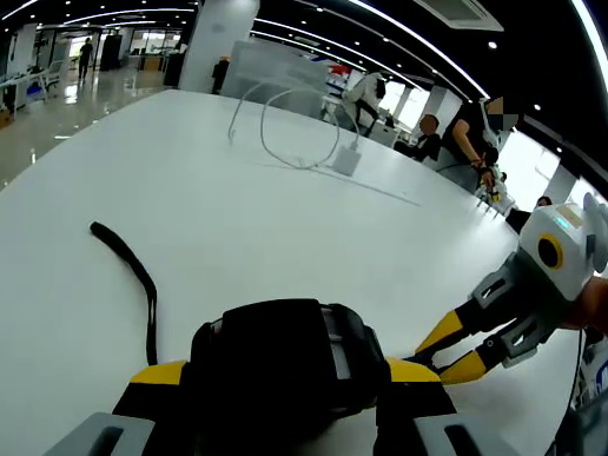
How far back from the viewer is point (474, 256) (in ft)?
1.548

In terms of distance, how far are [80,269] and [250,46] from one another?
1132mm

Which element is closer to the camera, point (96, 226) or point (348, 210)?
point (96, 226)

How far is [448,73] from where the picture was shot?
13.061 ft

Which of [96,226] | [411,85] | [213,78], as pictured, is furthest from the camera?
[411,85]

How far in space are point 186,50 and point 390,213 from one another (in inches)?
213.00

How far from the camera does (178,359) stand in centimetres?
12.7

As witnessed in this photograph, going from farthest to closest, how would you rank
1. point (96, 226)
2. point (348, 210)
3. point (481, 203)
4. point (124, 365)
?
point (481, 203) → point (348, 210) → point (96, 226) → point (124, 365)

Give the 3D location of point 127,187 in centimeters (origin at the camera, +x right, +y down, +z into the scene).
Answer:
(-21.2, -5.4, 24.6)

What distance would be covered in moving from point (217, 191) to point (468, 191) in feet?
5.400

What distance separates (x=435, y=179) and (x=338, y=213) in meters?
0.886

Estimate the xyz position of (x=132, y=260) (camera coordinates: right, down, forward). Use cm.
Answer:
(-13.3, 2.3, 16.1)

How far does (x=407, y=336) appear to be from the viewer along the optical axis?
0.707 ft

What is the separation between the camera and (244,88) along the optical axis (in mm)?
965

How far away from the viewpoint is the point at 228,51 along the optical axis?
12.801 ft

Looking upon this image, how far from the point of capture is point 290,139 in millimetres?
601

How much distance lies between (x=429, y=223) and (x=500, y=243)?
20.34 inches

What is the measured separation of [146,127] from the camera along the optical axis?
41.5 cm

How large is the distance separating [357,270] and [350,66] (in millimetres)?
6637

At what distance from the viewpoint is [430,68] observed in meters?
4.182

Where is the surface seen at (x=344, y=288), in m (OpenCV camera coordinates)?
(0.041, 0.059, 0.242)

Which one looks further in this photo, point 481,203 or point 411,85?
point 411,85

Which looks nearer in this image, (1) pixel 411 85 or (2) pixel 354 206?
(2) pixel 354 206
